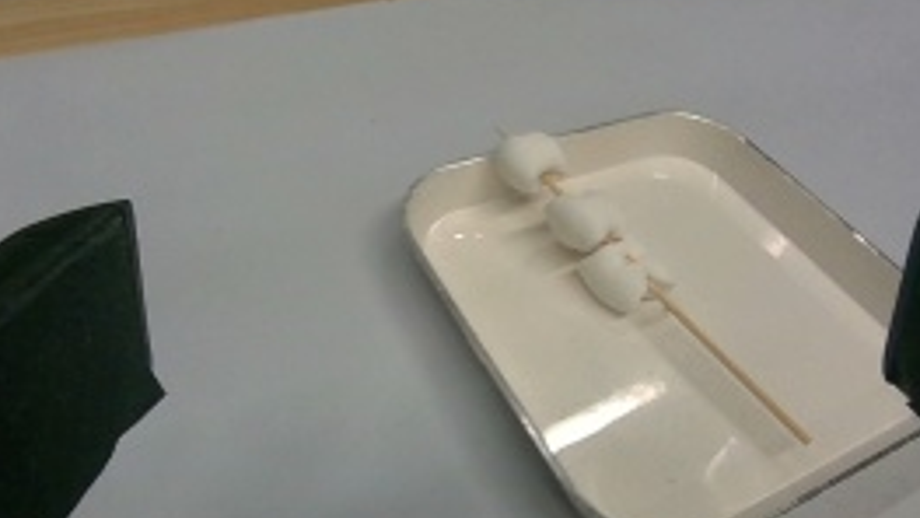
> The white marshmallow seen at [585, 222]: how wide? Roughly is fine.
The white marshmallow seen at [585, 222]: about 1 in.
